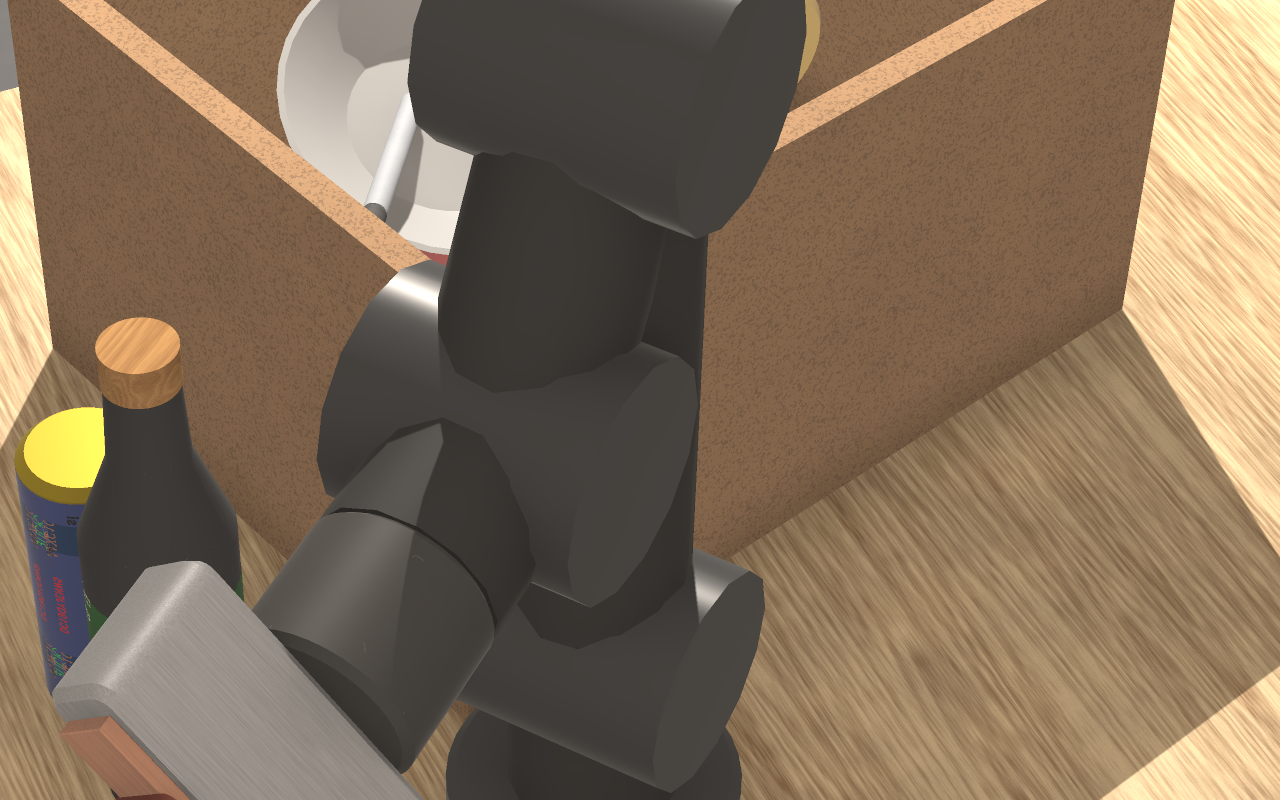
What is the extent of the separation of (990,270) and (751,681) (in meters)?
0.218

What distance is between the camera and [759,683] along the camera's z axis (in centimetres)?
135.4

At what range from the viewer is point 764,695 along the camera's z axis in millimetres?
1349

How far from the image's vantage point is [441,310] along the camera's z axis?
3.479 ft

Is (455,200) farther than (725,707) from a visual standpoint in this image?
Yes

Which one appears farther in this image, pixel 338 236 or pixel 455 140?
pixel 338 236

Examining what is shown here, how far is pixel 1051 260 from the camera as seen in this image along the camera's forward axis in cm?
146.1

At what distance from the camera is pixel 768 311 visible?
4.336ft

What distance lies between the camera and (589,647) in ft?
3.855

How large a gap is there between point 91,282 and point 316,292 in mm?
200

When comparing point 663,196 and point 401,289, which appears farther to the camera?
point 401,289

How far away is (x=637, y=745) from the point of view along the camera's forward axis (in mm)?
1176

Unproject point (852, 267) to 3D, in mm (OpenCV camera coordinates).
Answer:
(88, -55, 1348)

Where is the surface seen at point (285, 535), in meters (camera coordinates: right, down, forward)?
(-0.152, 0.058, 1.389)

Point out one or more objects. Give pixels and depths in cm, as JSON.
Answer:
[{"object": "pen", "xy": [392, 160], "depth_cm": 135.7}]

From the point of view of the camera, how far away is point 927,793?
131.3cm

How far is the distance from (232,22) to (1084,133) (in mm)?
379
